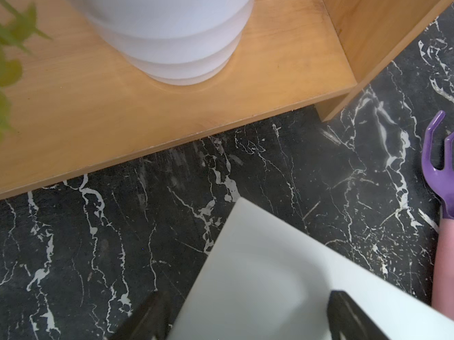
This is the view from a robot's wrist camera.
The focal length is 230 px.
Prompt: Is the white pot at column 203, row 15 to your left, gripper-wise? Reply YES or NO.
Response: YES

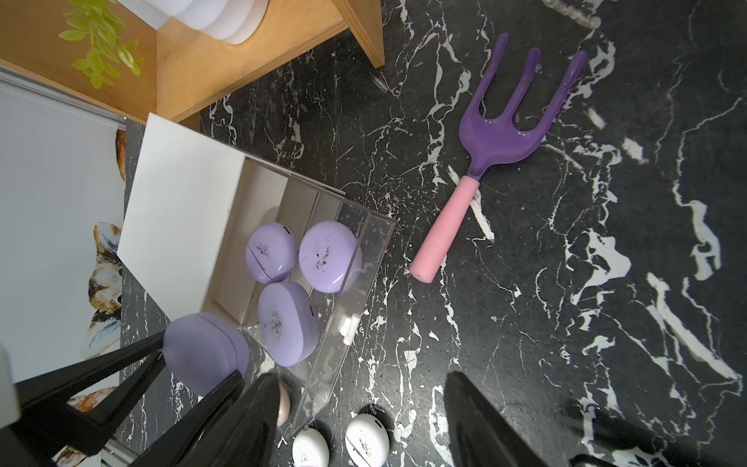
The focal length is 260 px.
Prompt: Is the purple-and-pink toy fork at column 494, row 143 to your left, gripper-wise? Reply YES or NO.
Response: NO

